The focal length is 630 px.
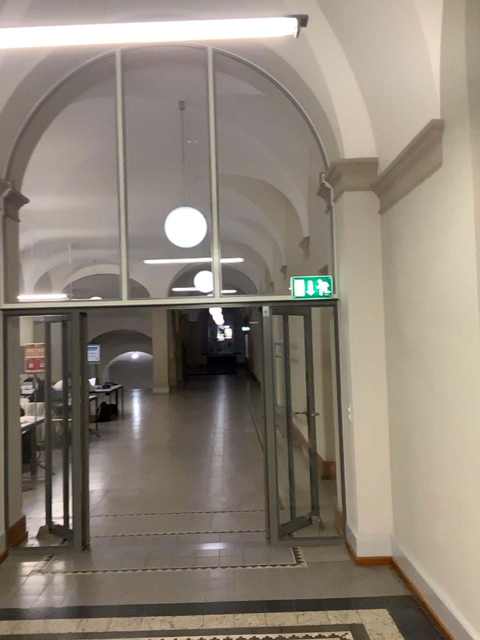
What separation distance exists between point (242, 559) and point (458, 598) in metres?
1.89

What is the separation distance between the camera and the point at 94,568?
4895 millimetres

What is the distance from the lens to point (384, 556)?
4938 millimetres

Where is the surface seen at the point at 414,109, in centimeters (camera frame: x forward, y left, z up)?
(406, -113, 137)

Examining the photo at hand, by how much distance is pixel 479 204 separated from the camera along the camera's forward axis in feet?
10.4

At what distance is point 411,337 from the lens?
4.49 metres

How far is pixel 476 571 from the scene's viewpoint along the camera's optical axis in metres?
3.29

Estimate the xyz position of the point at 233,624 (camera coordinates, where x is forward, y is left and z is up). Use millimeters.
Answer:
(3983, 40, -1902)

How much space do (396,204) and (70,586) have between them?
12.2 feet

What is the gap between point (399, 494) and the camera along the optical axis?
4.99m

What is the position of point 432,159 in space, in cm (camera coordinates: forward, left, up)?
(392, -120, 100)

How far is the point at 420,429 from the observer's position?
4327 mm

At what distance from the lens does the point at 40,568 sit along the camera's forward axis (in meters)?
4.92

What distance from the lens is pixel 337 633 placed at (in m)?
3.85

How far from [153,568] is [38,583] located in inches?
33.4
